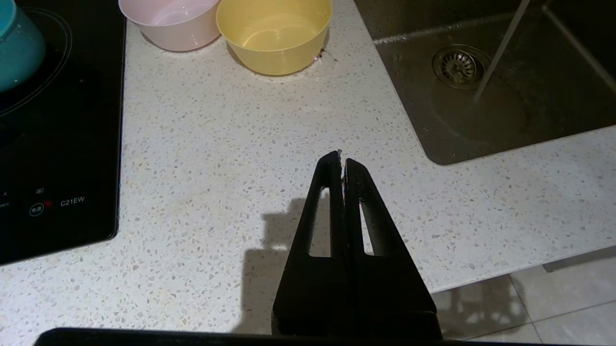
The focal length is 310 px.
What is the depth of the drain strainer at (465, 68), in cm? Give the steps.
Actual size ~ 10.5 cm
Edge pixels: (436, 54), (482, 76)
Size in pixels = sqrt((482 - 436)**2 + (76 - 54)**2) = 51 px
Distance from the camera = focal length * actual size / size in pixels = 310 * 10.5 / 51 = 63.8 cm
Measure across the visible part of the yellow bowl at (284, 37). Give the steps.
Actual size ~ 10.8 cm
Edge pixels: (225, 37), (325, 37)
Size in pixels = 325 - 225 = 100 px
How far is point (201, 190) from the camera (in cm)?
29.8
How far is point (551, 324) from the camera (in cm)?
91.9
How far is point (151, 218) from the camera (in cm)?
28.9
